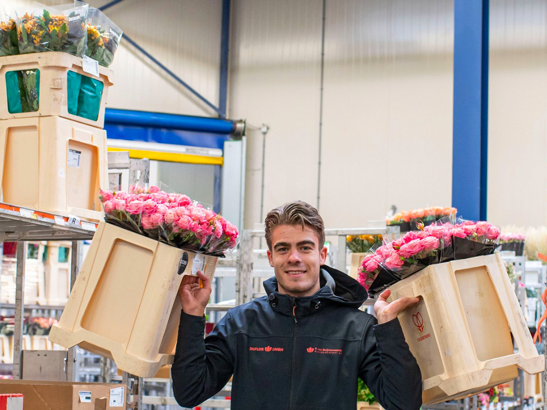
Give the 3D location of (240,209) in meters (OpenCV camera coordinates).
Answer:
(-0.57, 0.08, 11.83)

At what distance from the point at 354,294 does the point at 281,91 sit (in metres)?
9.87

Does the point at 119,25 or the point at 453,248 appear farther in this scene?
the point at 119,25

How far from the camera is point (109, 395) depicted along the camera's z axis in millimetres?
2820

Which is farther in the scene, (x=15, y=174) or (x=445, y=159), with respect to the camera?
(x=445, y=159)

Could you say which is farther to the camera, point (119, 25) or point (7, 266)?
point (119, 25)

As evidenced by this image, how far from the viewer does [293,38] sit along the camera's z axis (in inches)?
483

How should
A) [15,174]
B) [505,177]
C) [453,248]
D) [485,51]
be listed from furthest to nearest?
[505,177]
[485,51]
[15,174]
[453,248]

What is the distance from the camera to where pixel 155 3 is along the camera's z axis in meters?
12.2

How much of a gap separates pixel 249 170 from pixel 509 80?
4.62m

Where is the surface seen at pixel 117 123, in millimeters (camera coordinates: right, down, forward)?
(-2610, -1364, 11352)

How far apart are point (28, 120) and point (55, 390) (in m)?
1.22

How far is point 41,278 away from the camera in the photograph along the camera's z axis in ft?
23.8

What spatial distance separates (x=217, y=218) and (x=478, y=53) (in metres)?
5.14

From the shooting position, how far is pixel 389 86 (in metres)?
11.5

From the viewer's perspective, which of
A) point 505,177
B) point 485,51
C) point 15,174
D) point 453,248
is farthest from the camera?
point 505,177

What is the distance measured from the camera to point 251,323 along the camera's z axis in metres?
2.58

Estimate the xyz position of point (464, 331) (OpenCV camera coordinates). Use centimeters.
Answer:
(64, 43, 228)

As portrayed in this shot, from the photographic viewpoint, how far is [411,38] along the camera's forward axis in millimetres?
11414

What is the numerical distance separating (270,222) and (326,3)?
10.2m

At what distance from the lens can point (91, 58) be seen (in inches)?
129

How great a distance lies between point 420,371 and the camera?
2.36 metres

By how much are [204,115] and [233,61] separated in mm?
1228
